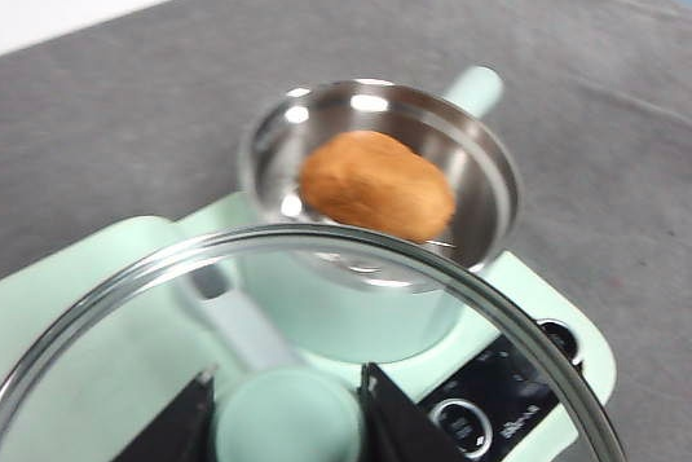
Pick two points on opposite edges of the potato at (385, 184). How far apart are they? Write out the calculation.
Real size ≈ 9.1 cm
Opposite edges: (303, 163), (455, 202)
Apparent size = sqrt((455 - 303)^2 + (202 - 163)^2) = 157 px
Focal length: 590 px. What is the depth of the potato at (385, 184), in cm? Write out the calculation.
Distance = focal length * real size / apparent size = 590 * 9.1 / 157 = 34.2 cm
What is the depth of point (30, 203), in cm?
46.5
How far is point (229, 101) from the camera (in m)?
0.558
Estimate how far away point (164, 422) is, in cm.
10.6
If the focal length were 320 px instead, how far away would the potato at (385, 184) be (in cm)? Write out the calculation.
Distance = focal length * real size / apparent size = 320 * 9.1 / 157 = 18.5 cm
